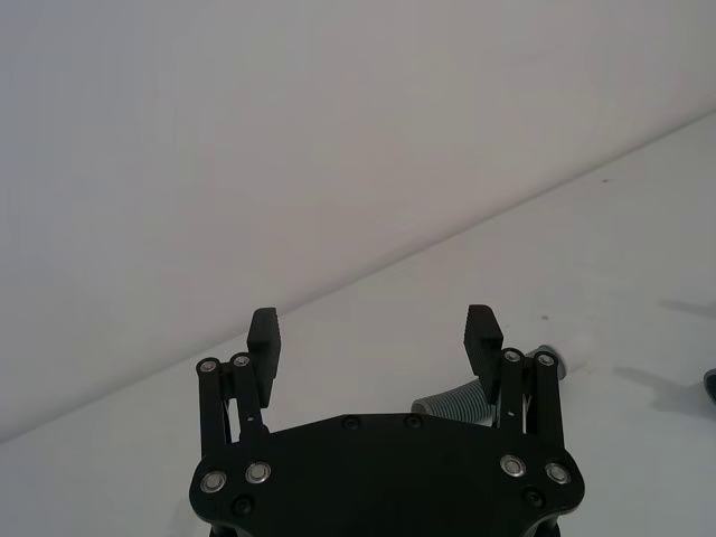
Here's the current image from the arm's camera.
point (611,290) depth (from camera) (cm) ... 35.1
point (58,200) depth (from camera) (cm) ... 26.5
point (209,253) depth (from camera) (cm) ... 32.7
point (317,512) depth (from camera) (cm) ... 7.9
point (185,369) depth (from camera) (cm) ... 32.7
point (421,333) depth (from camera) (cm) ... 33.1
